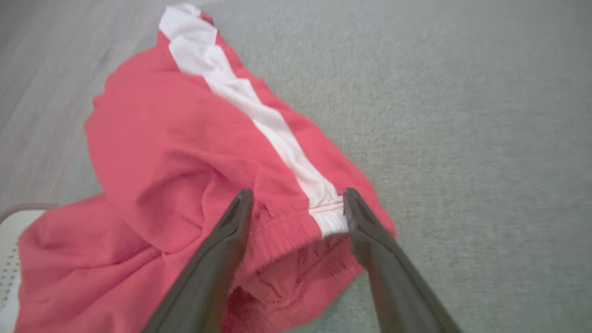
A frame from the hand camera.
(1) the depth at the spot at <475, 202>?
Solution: approx. 0.132 metres
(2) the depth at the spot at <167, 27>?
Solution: approx. 0.212 metres
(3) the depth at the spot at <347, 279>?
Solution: approx. 0.118 metres
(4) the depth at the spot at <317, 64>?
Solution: approx. 0.199 metres
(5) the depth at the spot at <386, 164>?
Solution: approx. 0.149 metres
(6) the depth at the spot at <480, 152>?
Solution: approx. 0.145 metres
